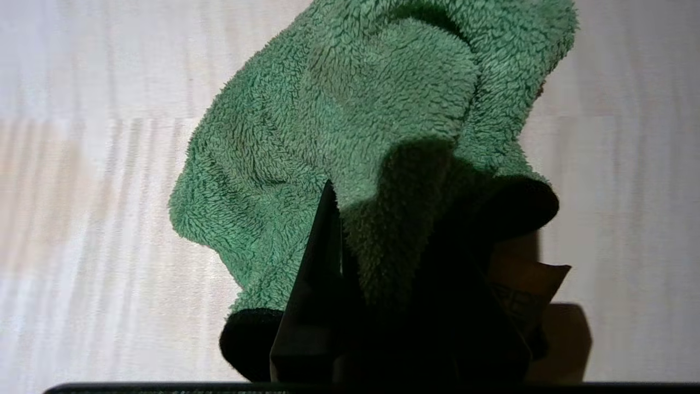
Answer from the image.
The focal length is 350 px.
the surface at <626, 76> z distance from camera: 13 centimeters
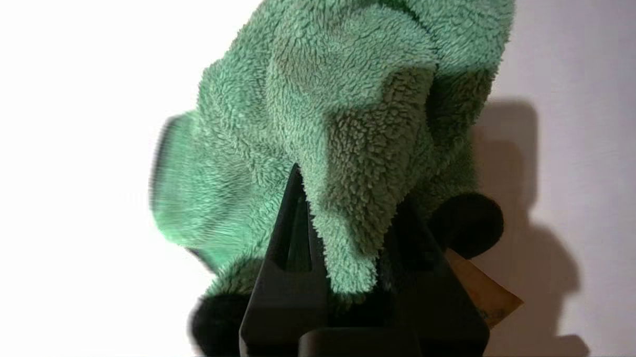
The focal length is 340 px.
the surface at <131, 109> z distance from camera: 16 centimeters
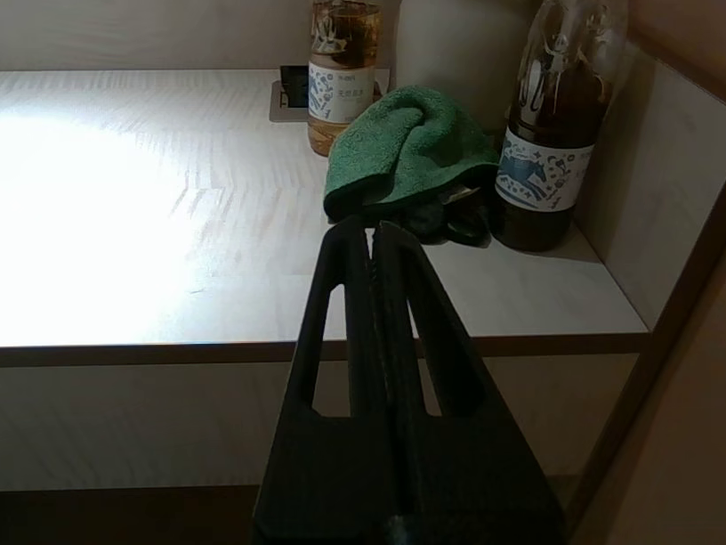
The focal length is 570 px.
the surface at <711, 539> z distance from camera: 40 centimeters
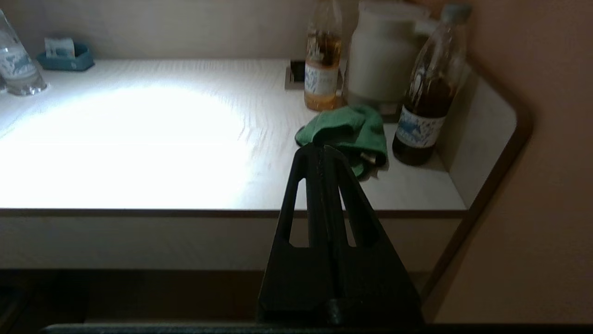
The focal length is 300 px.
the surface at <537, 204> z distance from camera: 33 centimeters
